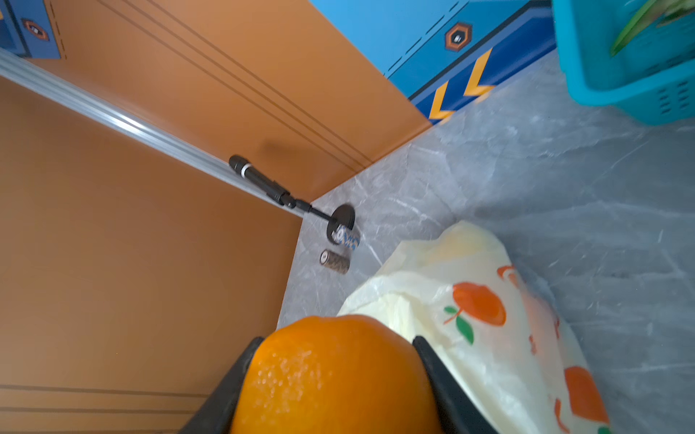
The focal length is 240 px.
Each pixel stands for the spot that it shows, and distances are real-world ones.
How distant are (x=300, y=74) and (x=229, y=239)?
55.1 centimetres

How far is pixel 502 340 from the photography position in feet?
0.559

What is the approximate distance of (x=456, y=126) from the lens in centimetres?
49.7

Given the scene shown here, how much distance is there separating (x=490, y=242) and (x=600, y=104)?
152 mm

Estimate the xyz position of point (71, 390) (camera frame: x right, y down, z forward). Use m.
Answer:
(-0.600, 0.379, 0.544)

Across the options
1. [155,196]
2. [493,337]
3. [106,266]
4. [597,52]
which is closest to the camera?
[493,337]

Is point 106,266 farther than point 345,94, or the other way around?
point 106,266

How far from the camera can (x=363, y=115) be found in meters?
0.597

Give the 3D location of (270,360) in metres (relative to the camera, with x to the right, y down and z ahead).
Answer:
(-0.018, 0.037, 0.064)

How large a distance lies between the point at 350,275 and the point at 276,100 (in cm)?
44.2

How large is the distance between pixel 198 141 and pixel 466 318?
86.2cm

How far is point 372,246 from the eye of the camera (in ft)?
1.861

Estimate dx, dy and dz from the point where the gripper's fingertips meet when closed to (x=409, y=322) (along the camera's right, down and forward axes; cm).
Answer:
(6.2, 4.1, 11.7)

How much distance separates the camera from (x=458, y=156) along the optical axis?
46.3 centimetres

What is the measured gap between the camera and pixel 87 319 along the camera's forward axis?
585mm

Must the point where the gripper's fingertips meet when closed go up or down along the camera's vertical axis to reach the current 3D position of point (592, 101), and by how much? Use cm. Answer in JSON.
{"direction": "up", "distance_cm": 14.5}

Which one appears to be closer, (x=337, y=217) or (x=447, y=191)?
(x=447, y=191)

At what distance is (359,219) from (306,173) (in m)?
0.288

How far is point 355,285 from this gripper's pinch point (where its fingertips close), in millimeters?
483

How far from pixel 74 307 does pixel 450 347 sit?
827 mm

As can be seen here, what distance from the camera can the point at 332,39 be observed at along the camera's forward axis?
46.3cm

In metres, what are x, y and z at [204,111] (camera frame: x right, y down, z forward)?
(-0.370, -0.255, 0.670)

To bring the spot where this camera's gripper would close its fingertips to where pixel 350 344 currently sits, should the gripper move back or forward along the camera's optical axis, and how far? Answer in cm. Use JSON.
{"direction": "back", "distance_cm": 3.2}

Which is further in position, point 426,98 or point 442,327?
point 426,98

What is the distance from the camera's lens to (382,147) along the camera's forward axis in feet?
2.229

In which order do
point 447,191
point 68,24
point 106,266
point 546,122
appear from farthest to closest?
point 106,266, point 68,24, point 447,191, point 546,122

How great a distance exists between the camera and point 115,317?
614 mm
